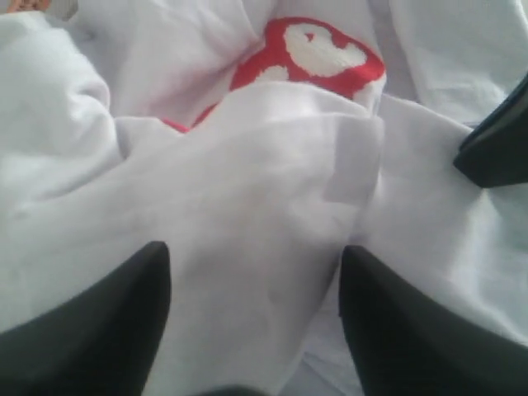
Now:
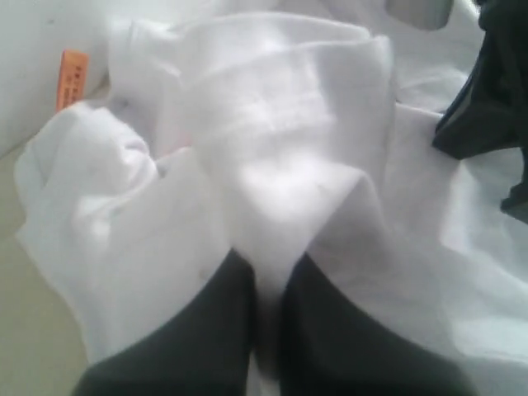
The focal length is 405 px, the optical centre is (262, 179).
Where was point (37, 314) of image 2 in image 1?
out of view
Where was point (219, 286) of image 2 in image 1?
on the gripper
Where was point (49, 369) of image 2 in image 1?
out of view
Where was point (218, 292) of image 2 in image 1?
on the gripper
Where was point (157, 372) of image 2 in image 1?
on the gripper
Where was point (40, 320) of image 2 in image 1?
out of view
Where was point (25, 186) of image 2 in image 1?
out of view
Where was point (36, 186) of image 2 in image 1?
out of view
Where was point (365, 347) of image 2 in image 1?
on the gripper
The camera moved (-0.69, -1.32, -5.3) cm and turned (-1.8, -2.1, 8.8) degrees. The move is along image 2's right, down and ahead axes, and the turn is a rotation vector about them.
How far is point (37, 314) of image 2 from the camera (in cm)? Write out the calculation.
Match in image 1: out of view, so can't triangulate
Depth: about 23.6 cm
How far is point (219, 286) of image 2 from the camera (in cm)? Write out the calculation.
Match in image 1: it moves with the camera, so can't triangulate
Depth: about 8.4 cm
